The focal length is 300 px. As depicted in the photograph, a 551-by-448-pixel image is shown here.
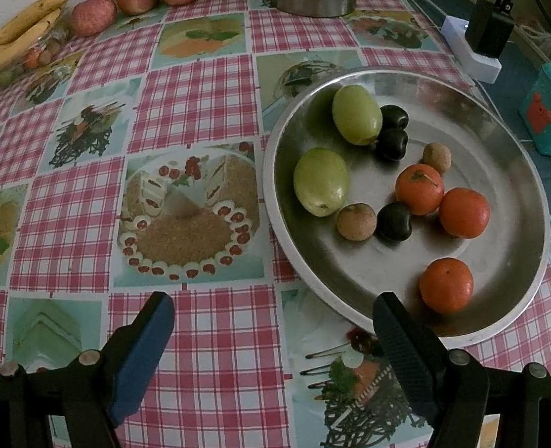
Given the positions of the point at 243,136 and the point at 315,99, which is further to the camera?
the point at 243,136

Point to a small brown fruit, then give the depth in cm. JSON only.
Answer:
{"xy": [355, 222], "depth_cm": 18.9}

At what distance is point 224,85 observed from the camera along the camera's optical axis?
276 mm

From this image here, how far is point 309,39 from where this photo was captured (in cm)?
30.4

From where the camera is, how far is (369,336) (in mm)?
177

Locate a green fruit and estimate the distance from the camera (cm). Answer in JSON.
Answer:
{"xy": [320, 181], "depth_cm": 18.9}

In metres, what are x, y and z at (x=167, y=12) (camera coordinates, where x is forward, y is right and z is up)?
(0.366, -0.168, 0.330)

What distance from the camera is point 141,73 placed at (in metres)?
0.297

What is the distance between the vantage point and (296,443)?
14.8cm

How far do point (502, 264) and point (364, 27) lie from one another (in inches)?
12.51

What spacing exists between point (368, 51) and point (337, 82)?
114 mm

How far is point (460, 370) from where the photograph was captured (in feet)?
0.207

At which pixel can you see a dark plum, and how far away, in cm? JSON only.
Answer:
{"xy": [394, 220], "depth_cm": 18.8}

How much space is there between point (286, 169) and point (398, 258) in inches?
3.93

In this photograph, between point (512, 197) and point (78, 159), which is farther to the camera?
point (78, 159)

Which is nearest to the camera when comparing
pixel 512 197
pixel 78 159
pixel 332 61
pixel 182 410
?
pixel 182 410

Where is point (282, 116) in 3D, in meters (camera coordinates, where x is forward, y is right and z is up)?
(0.213, 0.006, 0.079)

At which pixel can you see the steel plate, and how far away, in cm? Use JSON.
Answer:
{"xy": [515, 172], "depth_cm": 20.1}

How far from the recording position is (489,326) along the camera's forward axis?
143 millimetres

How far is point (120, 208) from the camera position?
22.5cm

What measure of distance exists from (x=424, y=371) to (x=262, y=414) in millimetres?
128
